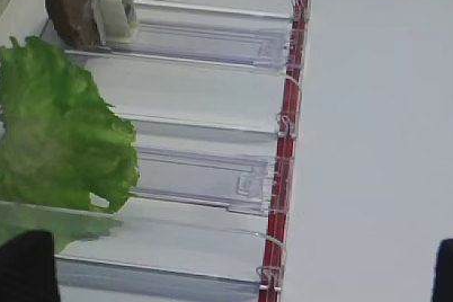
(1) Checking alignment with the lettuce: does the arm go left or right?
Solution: left
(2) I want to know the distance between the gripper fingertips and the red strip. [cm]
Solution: 18.1
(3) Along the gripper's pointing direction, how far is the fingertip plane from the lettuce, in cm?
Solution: 15.8
